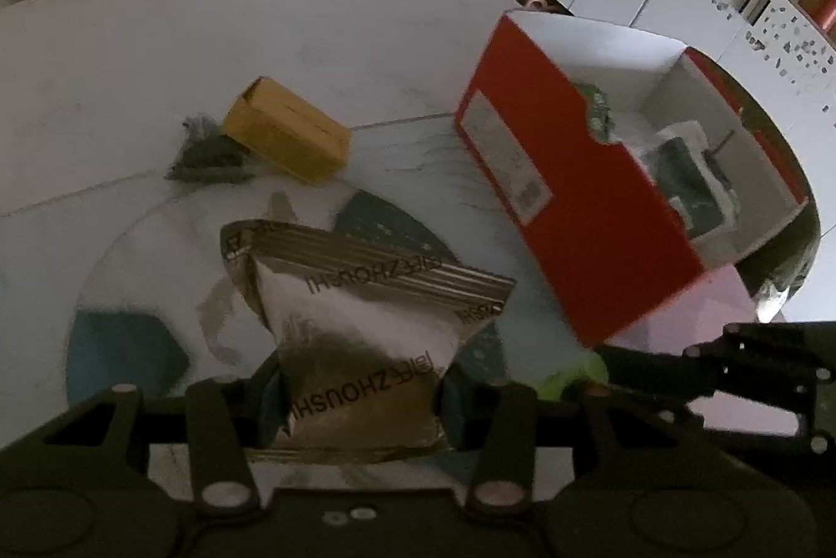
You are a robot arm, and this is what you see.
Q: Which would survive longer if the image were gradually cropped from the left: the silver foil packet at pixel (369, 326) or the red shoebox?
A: The red shoebox
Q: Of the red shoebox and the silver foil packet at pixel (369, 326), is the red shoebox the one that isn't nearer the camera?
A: Yes
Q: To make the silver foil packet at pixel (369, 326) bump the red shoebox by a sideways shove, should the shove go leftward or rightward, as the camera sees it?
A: Rightward
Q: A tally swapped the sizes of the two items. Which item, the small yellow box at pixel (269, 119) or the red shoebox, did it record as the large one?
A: The small yellow box
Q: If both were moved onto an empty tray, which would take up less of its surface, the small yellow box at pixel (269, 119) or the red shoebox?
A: The small yellow box
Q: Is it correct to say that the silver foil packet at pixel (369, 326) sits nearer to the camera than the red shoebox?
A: Yes
